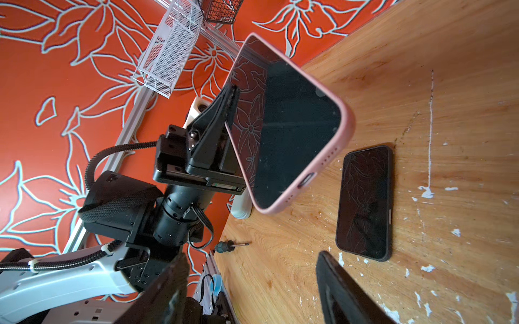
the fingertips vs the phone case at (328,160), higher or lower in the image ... lower
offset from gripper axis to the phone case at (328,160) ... 1.4 inches to the right, then 1.9 inches up
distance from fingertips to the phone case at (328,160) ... 2.4 inches
